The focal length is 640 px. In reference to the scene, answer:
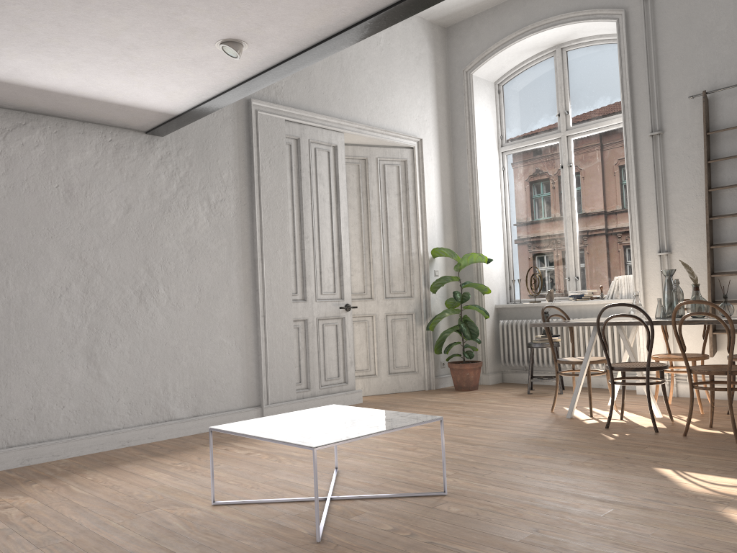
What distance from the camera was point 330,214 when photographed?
6523 millimetres

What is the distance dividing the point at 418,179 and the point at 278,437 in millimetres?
5019

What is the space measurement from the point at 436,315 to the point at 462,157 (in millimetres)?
2020

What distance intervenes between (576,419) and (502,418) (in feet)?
1.92

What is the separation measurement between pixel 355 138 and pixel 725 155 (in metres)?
3.60

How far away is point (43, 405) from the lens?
4.48 meters

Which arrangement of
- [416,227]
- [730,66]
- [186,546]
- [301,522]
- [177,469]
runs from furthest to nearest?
1. [416,227]
2. [730,66]
3. [177,469]
4. [301,522]
5. [186,546]

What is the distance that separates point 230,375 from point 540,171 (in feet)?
14.5

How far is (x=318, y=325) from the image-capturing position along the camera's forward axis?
631 centimetres

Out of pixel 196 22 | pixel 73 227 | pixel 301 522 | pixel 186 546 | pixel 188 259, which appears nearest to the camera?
pixel 186 546

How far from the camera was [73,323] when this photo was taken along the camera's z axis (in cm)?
466

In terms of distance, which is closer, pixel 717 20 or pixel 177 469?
pixel 177 469

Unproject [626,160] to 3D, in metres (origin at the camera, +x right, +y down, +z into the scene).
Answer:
(2.57, -1.20, 6.35)

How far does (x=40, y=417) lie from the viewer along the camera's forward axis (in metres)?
4.46

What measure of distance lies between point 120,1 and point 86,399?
2.89 meters

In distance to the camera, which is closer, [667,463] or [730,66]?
[667,463]

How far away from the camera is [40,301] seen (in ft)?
14.8

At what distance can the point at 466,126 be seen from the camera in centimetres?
773

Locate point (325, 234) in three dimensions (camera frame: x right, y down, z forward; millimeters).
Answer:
(-433, -482, 6456)

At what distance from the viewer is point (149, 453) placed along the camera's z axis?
4.56 m

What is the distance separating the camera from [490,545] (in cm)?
253

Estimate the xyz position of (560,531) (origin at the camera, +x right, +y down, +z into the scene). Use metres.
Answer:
(0.80, 1.04, 2.65)

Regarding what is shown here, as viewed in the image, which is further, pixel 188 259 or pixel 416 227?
pixel 416 227
